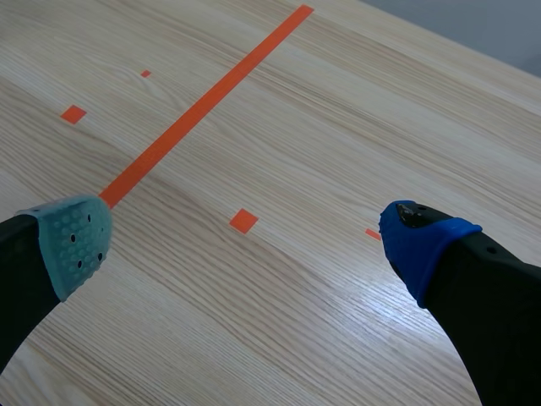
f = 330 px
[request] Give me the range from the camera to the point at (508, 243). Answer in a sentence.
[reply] From where the picture was taken, the point at (508, 243) is about 32.4 centimetres away.
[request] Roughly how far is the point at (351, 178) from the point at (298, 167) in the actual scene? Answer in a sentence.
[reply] The point at (351, 178) and the point at (298, 167) sit about 5.5 centimetres from each other.
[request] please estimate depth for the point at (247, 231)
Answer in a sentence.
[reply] From the viewpoint of this photo, the point at (247, 231) is 30.5 centimetres away.
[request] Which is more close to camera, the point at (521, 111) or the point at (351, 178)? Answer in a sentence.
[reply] Comparing the point at (521, 111) and the point at (351, 178), the smaller distance from the camera belongs to the point at (351, 178).
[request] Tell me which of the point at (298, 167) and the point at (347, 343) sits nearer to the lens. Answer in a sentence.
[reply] Of the point at (298, 167) and the point at (347, 343), nearest the camera position is the point at (347, 343).
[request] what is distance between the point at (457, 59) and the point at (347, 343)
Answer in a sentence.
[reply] The distance of the point at (457, 59) from the point at (347, 343) is about 40.1 centimetres.
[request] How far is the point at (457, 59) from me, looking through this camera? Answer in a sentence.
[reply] The distance between the lens and the point at (457, 59) is 44.3 centimetres.
